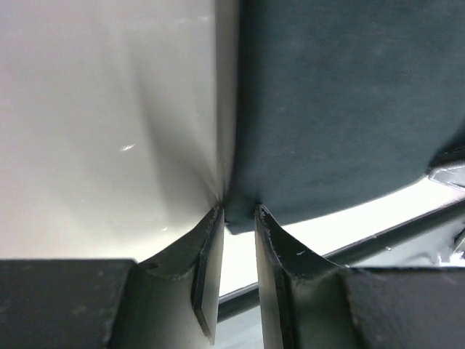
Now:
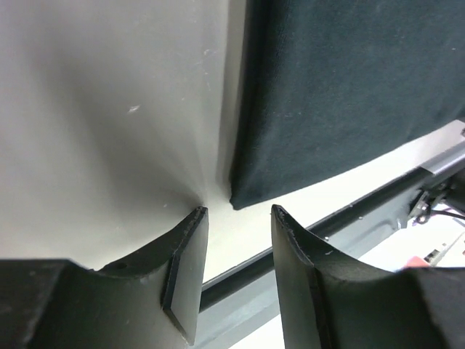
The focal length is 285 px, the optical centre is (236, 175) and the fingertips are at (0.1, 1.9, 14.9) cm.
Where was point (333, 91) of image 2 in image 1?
[333, 131]
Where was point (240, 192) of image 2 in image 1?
[235, 216]
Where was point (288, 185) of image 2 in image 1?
[286, 216]
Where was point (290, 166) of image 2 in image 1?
[288, 198]
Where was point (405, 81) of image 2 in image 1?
[425, 117]
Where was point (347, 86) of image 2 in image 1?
[350, 125]
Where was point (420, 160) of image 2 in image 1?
[460, 193]
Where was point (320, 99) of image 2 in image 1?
[316, 138]
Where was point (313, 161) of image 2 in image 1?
[315, 194]
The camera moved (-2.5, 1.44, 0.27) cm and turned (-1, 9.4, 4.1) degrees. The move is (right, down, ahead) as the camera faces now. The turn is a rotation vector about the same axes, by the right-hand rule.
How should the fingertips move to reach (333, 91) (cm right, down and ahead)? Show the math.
In image 1: (333, 131)
Lens distortion: small
With the camera's turn undone = (333, 131) rotated by (1, -9.4, -4.1) degrees = (280, 123)
Parallax in x = 280 − 333 = -53 px
Pixels from centre = 280 − 236 = 44 px
Depth = (focal length × move right − pixels from centre × move ahead) ÷ parallax = (285 × (-2.5) − 44 × 0.27) ÷ (-53) = (-712.5 − 11.88) ÷ (-53) = -724.38 ÷ (-53) = 13.7 cm
Right of the camera = (x − centre x) × depth ÷ focal length = (333 − 236) × 13.7 ÷ 285 = 4.7 cm
Down from the camera = (y − centre y) × depth ÷ focal length = (91 − 175) × 13.7 ÷ 285 = -4.0 cm
Offset = (right, down, depth) − fingertips = (4.7, -4.0, 13.7) − (0.1, 1.9, 14.9) = (4.6, -5.9, -1.2) cm
Would closing now pinch that exact spot? no
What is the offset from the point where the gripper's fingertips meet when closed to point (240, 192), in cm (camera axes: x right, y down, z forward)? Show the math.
In image 1: (235, 216)
Lens distortion: small
With the camera's turn undone = (235, 216) rotated by (1, -9.4, -4.1) degrees = (191, 213)
Parallax in x = 191 − 240 = -49 px
Pixels from centre = 191 − 236 = -45 px
Depth = (focal length × move right − pixels from centre × move ahead) ÷ parallax = (285 × (-2.5) − (-45) × 0.27) ÷ (-49) = (-712.5 − (-12.15)) ÷ (-49) = -700.35 ÷ (-49) = 14.3 cm
Right of the camera = (x − centre x) × depth ÷ focal length = (240 − 236) × 14.3 ÷ 285 = 0.2 cm
Down from the camera = (y − centre y) × depth ÷ focal length = (192 − 175) × 14.3 ÷ 285 = 0.9 cm
Offset = (right, down, depth) − fingertips = (0.2, 0.9, 14.3) − (0.1, 1.9, 14.9) = (0.1, -1.0, -0.6) cm
Would closing now pinch that exact spot? maybe
